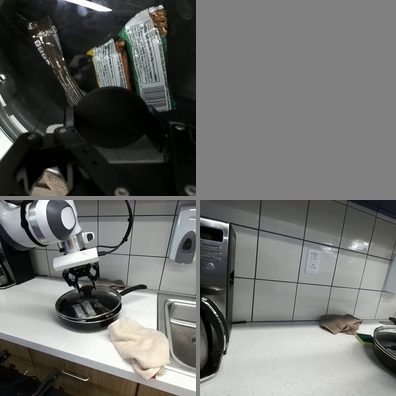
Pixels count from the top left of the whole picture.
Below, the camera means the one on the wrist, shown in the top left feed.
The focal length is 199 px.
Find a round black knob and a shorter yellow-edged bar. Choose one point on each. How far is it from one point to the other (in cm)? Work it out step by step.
Round black knob: at (109, 115), depth: about 15.4 cm
Shorter yellow-edged bar: at (109, 65), depth: about 23.7 cm
Offset in the image plane: about 5.4 cm
Depth offset = 23.7 - 15.4 = 8.3 cm
Distance = sqrt(offset in the image plane^2 + depth offset^2) = sqrt(5.4^2 + 8.3^2) = 9.9 cm
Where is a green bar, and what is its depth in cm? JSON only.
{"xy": [149, 57], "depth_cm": 22.2}
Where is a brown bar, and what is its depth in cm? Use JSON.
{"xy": [59, 65], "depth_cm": 24.9}
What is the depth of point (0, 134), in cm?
39.4
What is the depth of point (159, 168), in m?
0.090
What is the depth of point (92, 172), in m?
0.078
